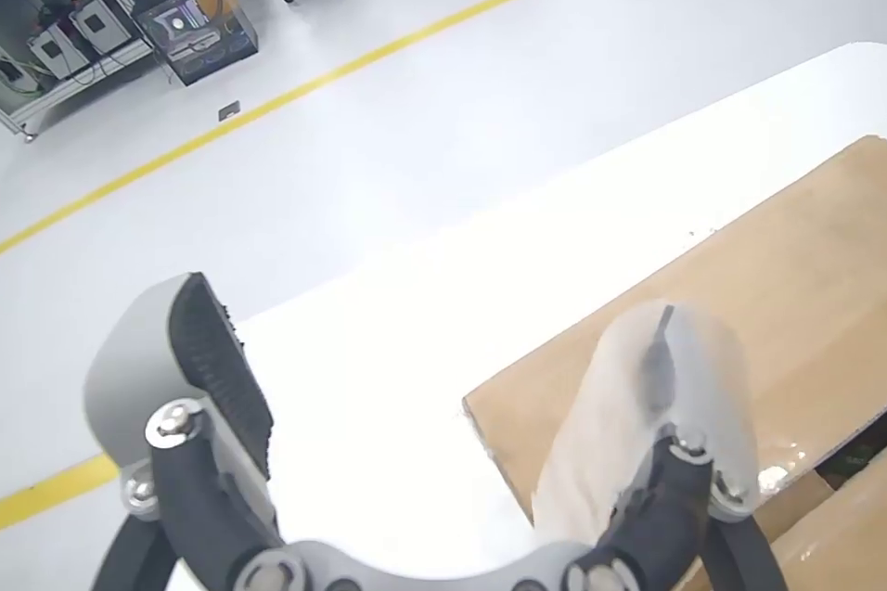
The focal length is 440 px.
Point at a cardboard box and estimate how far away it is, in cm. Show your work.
Position in the image: (838, 316)
Edge pixels: (704, 241), (836, 446)
Span in pixels = √((836 − 704)² + (446 − 241)²) = 244 px
Physical span ≈ 12.4 cm
Depth = focal length × physical span / span in pixels = 440 × 12.4 / 244 = 22.4 cm
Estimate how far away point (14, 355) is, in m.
1.610
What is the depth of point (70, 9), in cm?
249.8
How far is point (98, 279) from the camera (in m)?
1.727
